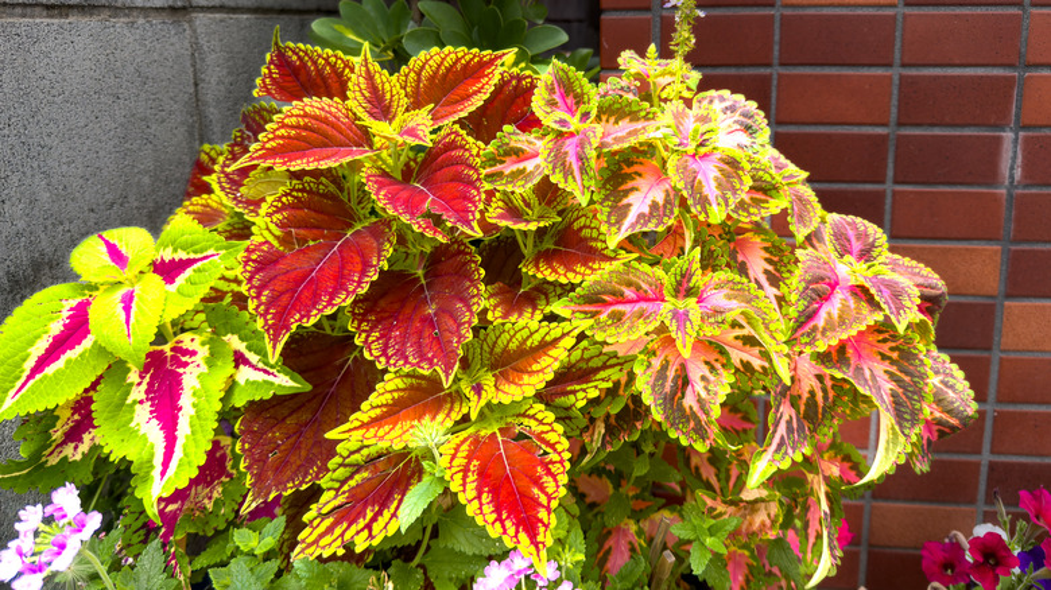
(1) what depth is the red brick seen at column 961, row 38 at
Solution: 1831 millimeters
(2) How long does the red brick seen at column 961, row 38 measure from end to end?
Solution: 225 millimeters
